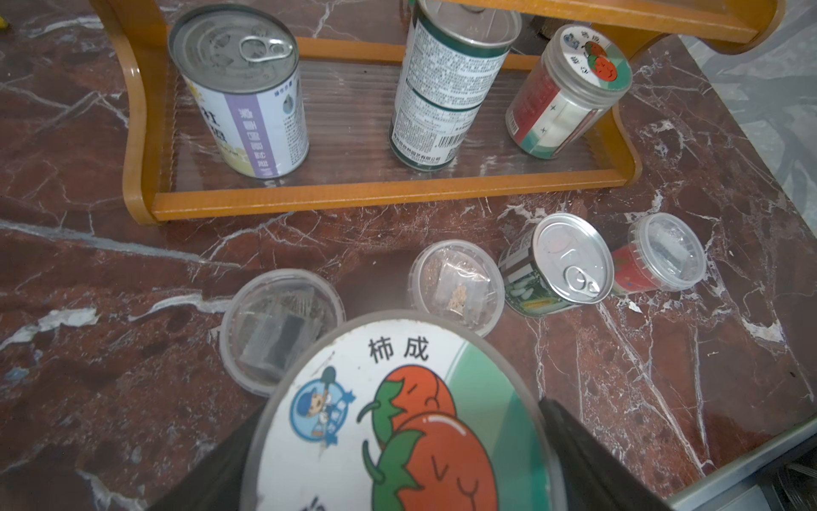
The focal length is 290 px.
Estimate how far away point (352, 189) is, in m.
0.254
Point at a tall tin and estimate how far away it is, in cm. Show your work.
Position in the image: (447, 88)
Edge pixels: (399, 77), (487, 95)
Apparent span = √((487 − 399)² + (95 − 77)²) = 90 px
Physical span ≈ 6.9 cm
Distance = focal length × physical span / apparent span = 290 × 6.9 / 90 = 22.2 cm
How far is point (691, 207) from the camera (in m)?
0.389
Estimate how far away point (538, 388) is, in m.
0.256
